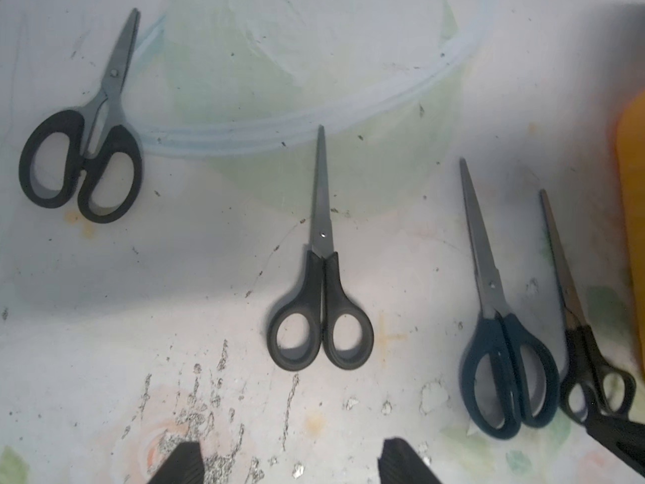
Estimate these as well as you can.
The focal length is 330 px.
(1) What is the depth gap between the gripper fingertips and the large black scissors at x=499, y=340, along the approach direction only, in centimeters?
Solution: 11.0 cm
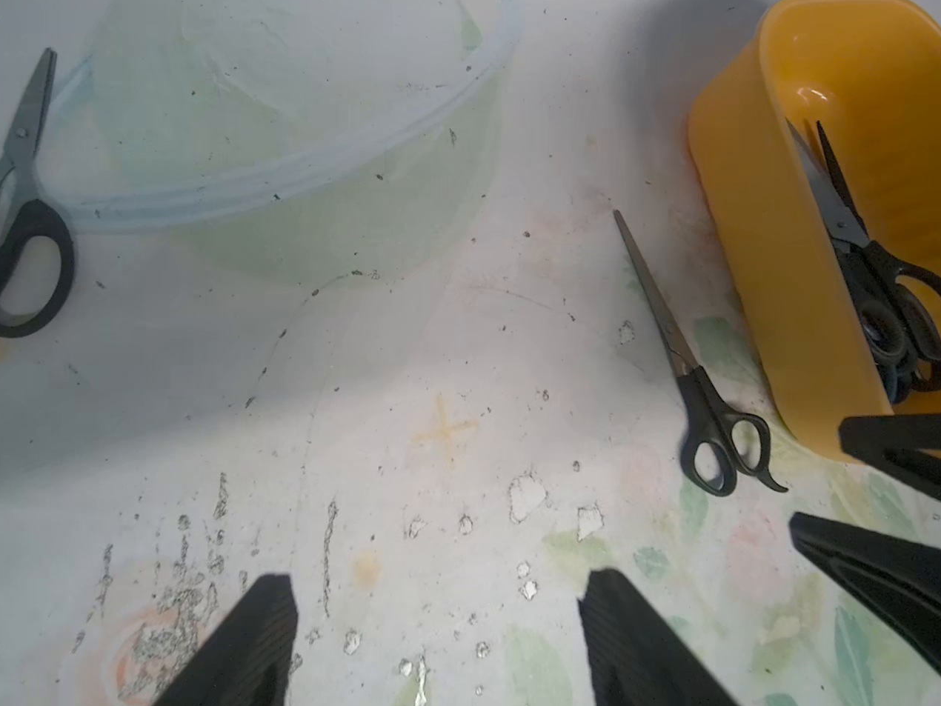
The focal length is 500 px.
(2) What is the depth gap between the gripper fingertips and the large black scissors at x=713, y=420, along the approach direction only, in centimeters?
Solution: 14.6 cm
